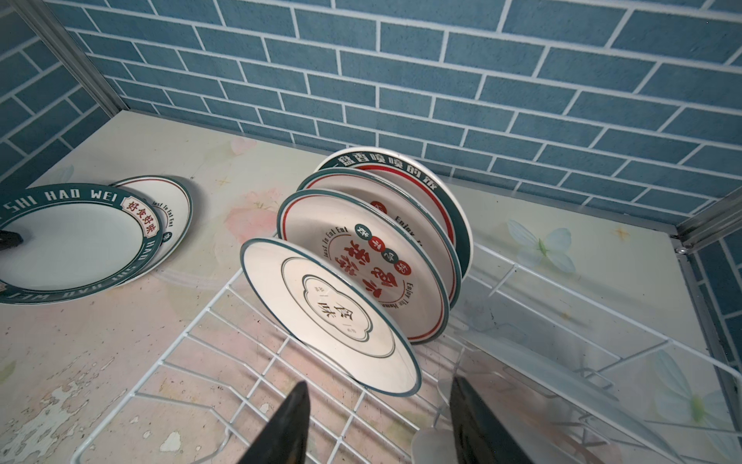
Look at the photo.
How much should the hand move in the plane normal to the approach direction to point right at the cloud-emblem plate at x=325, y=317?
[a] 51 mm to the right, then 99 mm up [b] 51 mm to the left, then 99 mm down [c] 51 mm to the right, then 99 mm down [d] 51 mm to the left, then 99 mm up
b

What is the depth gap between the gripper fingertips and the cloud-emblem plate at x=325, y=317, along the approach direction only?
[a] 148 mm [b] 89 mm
a

